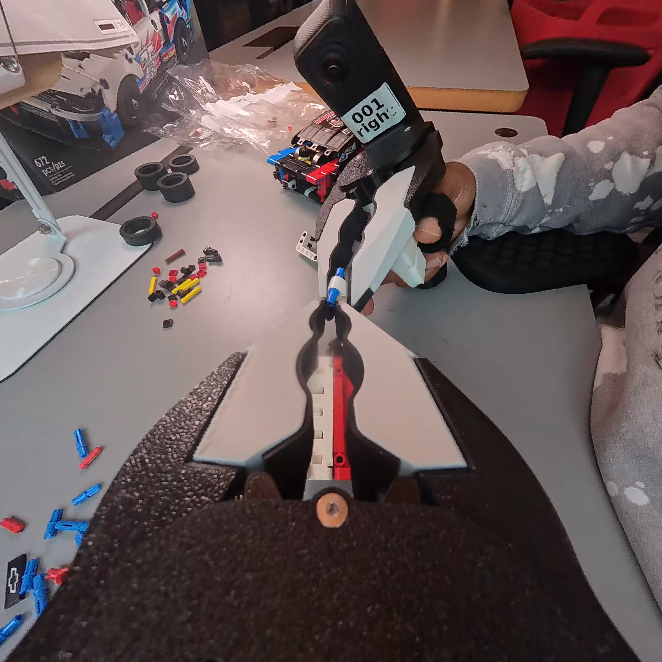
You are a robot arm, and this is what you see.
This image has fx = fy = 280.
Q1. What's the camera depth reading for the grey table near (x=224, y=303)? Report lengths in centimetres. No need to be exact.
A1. 28 centimetres

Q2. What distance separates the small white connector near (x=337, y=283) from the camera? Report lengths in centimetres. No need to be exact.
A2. 15 centimetres

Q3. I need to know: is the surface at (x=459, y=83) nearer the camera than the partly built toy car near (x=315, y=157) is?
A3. No

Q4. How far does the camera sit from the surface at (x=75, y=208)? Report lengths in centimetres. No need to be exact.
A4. 40 centimetres

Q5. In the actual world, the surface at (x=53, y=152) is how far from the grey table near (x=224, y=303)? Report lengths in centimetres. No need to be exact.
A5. 40 centimetres

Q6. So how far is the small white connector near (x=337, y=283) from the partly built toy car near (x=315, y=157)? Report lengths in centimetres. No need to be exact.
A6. 27 centimetres

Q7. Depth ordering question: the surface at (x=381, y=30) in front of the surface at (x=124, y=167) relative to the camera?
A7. No

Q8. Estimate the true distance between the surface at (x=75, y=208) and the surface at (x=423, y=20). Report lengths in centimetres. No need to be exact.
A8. 109 centimetres

